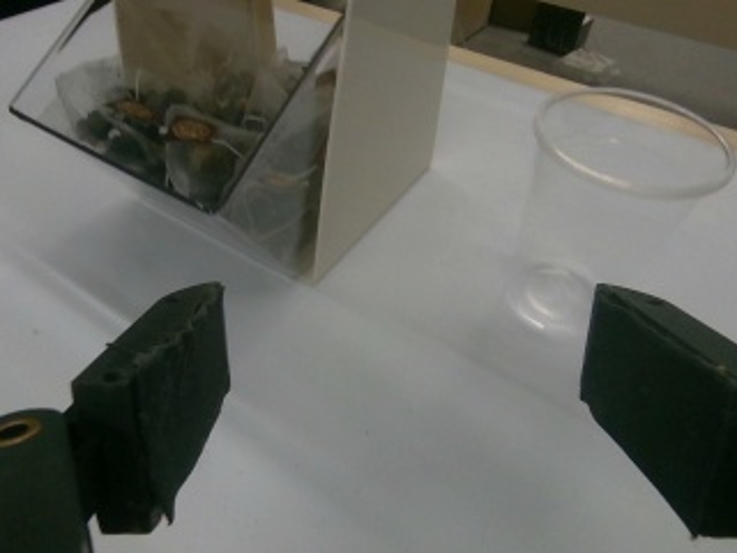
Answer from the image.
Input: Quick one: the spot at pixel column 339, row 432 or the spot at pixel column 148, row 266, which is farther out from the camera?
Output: The spot at pixel column 148, row 266 is more distant.
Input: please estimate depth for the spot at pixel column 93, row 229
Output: 0.276 m or so.
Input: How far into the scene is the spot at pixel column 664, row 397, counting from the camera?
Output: 0.076 m, roughly.
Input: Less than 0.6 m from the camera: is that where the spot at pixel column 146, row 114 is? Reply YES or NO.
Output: YES
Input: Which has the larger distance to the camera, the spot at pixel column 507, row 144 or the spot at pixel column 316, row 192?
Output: The spot at pixel column 507, row 144 is more distant.
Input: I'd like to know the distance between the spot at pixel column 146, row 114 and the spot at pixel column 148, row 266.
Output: Approximately 0.078 m.
